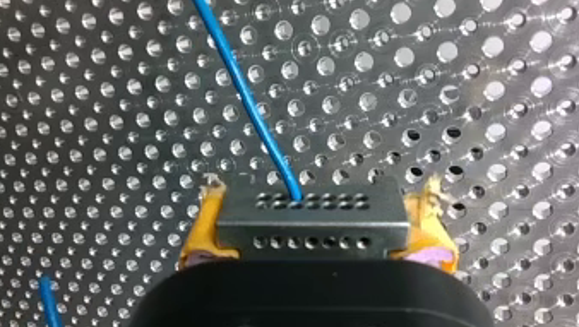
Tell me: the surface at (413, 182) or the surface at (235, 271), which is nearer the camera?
the surface at (235, 271)
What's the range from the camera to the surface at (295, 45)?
26.4 centimeters
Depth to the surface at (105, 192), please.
34.5 centimeters
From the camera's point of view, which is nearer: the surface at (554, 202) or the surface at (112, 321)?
the surface at (554, 202)
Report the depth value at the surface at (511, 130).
23.8 centimeters
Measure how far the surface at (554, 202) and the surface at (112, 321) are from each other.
31.2 centimeters
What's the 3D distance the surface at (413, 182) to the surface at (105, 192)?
20.3 centimeters
